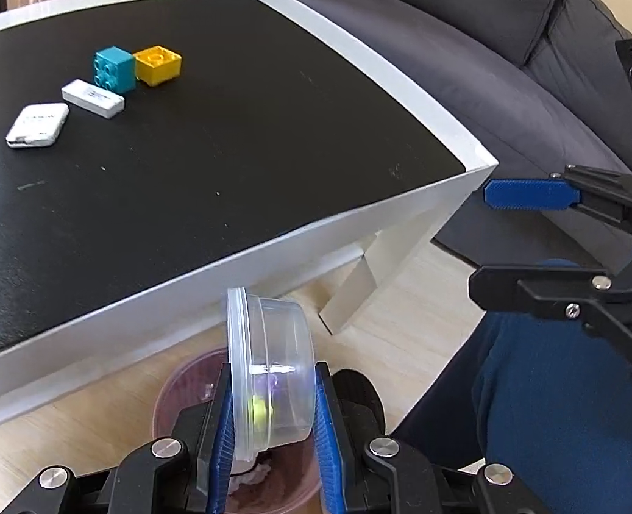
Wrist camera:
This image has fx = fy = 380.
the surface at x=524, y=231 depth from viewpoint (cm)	81.0
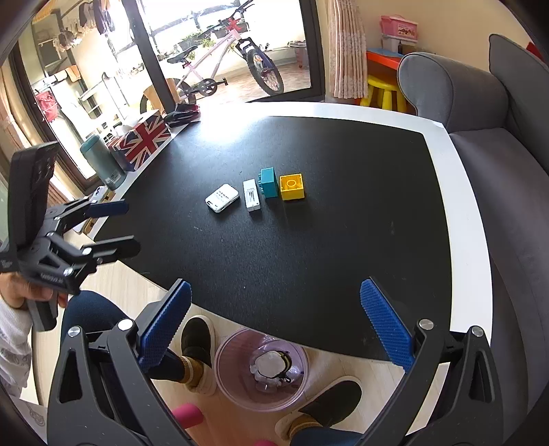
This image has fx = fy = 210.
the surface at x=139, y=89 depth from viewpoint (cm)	203.7
